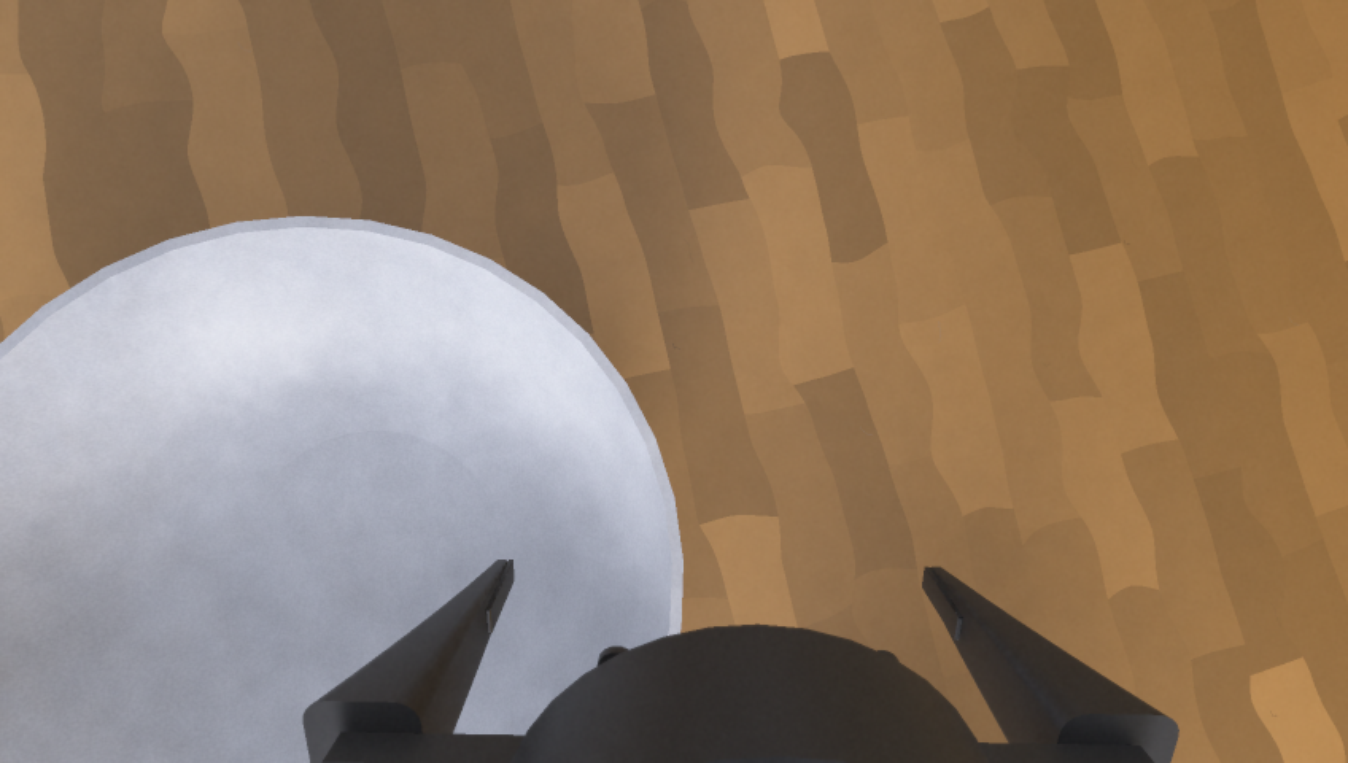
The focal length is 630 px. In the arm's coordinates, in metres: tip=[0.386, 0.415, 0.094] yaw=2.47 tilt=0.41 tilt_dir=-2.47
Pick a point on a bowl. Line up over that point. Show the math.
Bowl: at (307, 491)
Spot straight below the gripper: (679, 528)
Error right in the image ~ -0.120 m
Error up in the image ~ 0.012 m
Image right, in the arm's axes = (cos(yaw), sin(yaw)) = (cos(2.47), sin(2.47)) = (-0.783, 0.622)
Image up, in the arm's axes = (-sin(yaw), cos(yaw)) = (-0.622, -0.783)
Move = error right * image right + error up * image up = -0.120 * (-0.783, 0.622) + 0.012 * (-0.622, -0.783) = (0.086, -0.084) m
Goal = tip + move = (0.386, 0.415) + (0.086, -0.084) = (0.472, 0.331) m
Length of the move = sqrt(0.086**2 + (-0.084)**2) = 0.120 m
Lined up to begin with (within 0.02 m)? 0.120 >= 0.02, so no
